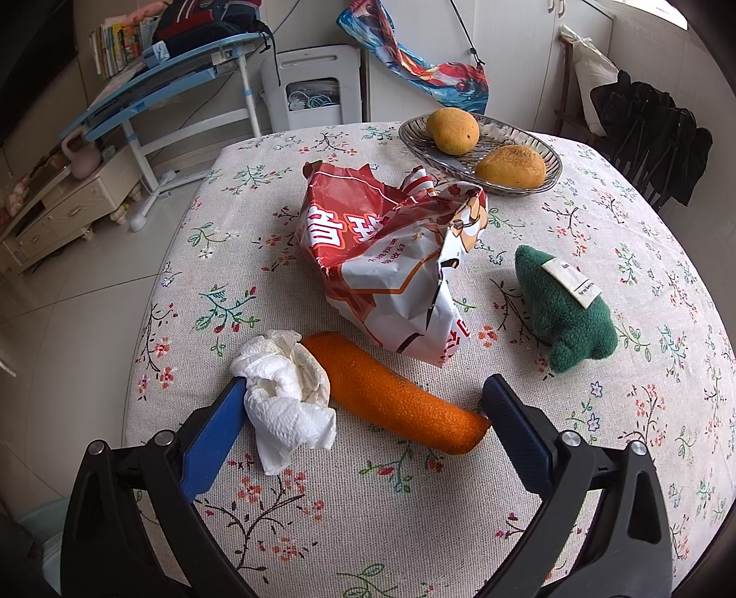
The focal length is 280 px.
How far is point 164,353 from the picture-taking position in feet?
0.39

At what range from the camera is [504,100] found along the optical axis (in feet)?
2.93

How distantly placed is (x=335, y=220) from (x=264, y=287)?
51 mm

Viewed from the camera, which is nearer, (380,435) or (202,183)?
(380,435)

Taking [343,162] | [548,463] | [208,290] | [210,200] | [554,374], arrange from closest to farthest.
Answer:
[548,463] → [554,374] → [208,290] → [210,200] → [343,162]

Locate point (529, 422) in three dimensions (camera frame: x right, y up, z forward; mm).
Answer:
(51, -38, 72)

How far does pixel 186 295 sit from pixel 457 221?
143mm

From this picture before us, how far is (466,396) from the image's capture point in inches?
4.30

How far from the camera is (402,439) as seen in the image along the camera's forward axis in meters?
0.10

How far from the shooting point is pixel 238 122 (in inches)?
39.05

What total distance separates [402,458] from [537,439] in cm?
5.2

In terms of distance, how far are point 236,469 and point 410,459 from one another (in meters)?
0.07

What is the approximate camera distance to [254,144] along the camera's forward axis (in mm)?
240

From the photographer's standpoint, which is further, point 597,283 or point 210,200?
point 210,200

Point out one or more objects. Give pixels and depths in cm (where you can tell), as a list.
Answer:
- orange plush carrot (395, 399): 9.3 cm
- crumpled white paper tissue (287, 396): 9.4 cm
- glass dish (478, 170)
- green plush toy (566, 304): 10.6 cm

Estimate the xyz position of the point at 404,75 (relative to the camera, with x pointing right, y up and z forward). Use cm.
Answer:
(13.3, 78.2, 76.0)

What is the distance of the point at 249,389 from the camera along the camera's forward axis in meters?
0.10

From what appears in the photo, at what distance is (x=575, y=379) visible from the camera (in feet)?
0.35
